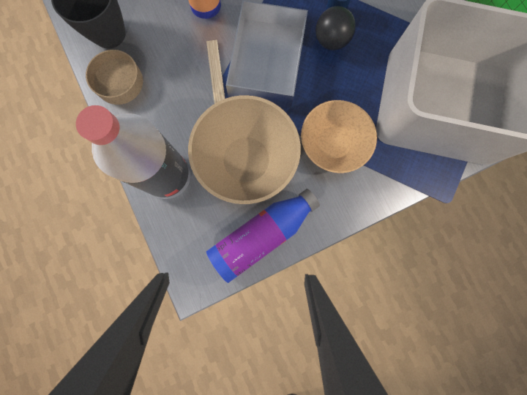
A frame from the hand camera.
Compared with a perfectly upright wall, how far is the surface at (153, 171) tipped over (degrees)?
0
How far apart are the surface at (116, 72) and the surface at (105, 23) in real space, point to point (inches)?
3
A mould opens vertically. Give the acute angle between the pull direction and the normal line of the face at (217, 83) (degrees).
0
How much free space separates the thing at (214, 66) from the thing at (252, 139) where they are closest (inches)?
1
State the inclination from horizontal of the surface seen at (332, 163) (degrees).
46
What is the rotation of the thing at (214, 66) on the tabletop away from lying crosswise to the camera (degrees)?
82
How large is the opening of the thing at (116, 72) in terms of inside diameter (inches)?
3
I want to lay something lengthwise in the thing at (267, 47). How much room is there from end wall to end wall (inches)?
5
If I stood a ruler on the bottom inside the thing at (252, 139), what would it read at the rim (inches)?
2
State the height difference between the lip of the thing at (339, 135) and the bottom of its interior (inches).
1
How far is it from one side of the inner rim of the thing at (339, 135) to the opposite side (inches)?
4
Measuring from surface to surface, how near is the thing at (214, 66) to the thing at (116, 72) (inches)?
4
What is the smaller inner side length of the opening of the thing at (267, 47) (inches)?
4
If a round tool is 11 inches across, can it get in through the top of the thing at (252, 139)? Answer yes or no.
no
